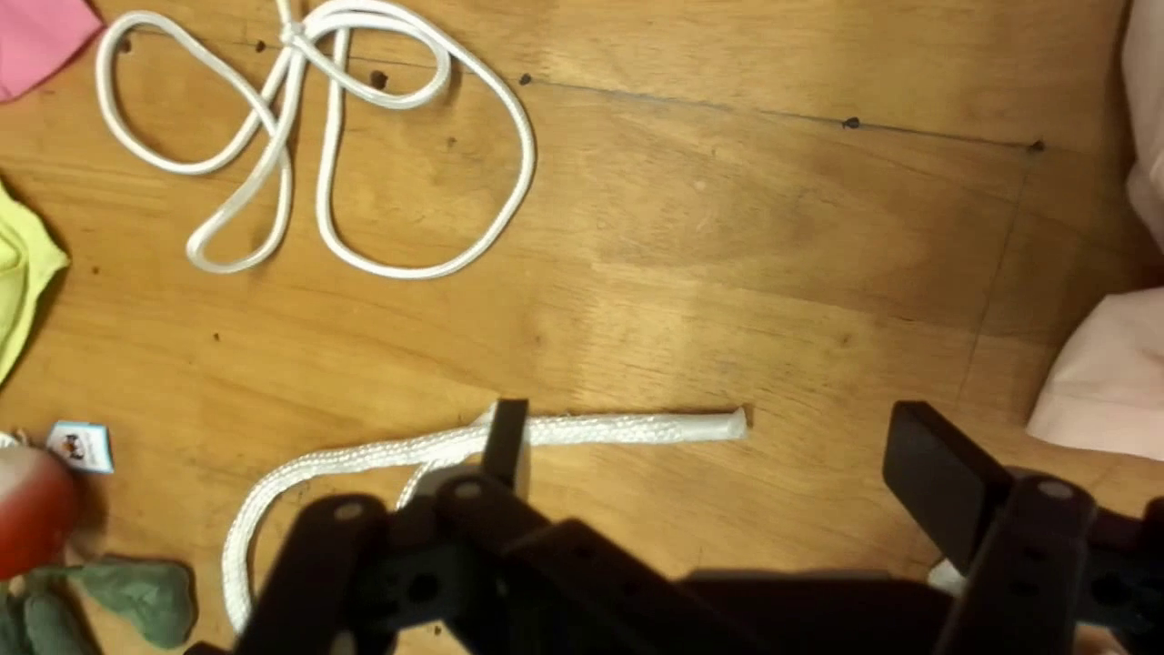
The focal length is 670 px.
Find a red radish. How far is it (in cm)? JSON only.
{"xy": [38, 492], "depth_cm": 40.8}
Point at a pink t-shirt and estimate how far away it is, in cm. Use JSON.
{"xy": [46, 25], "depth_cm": 37.4}
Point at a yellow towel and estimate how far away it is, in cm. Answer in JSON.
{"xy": [34, 257], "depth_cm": 40.2}
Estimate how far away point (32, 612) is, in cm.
45.2
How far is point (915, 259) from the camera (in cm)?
28.2
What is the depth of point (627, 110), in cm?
30.1
